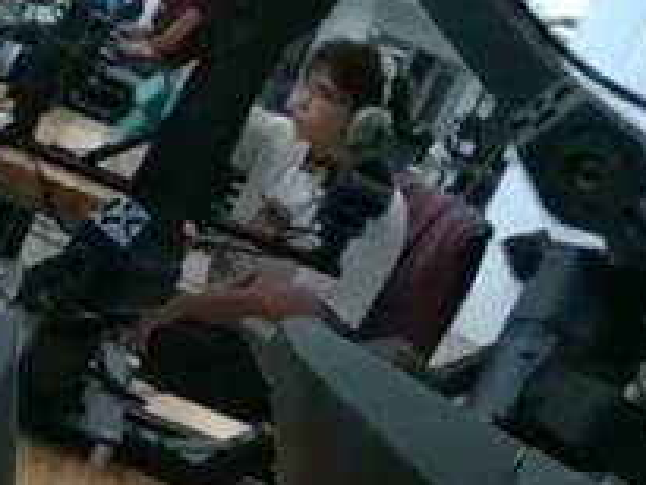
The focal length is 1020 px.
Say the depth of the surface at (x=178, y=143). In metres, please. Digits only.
0.719

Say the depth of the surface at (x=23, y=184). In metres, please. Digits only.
1.739

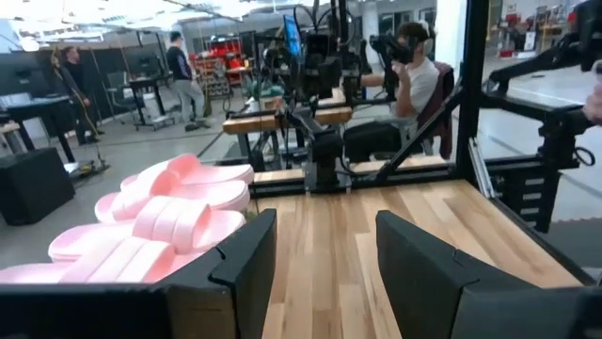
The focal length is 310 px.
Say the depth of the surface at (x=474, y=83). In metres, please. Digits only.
0.707

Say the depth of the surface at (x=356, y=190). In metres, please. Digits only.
0.826

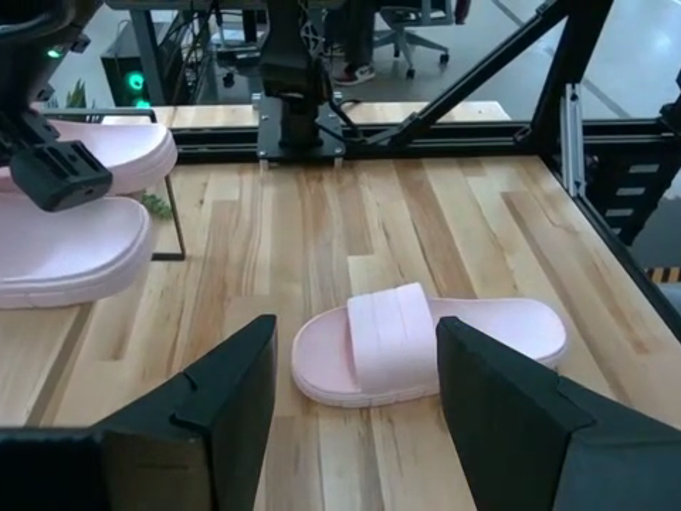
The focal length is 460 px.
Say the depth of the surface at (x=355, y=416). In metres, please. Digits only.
0.392

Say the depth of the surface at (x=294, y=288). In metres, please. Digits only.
0.497

